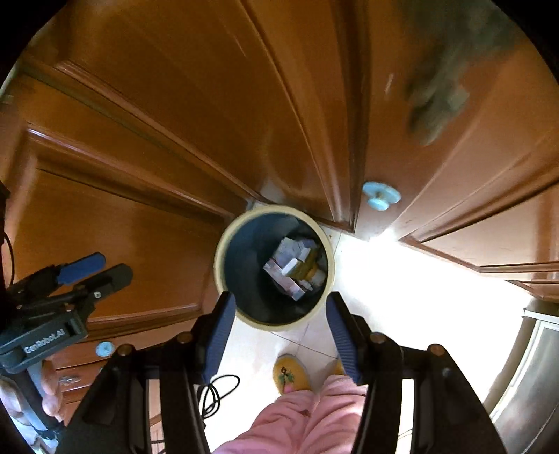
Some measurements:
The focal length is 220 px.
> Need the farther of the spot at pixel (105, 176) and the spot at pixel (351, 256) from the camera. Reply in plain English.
The spot at pixel (351, 256), by depth.
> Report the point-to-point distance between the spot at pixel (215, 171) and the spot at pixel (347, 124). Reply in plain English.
I get 326 millimetres.
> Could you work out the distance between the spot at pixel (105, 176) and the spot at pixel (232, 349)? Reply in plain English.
Best guess: 641 millimetres.
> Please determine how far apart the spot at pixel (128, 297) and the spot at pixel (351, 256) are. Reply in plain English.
548 millimetres or so.
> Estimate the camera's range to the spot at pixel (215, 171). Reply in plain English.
Maybe 388 millimetres.
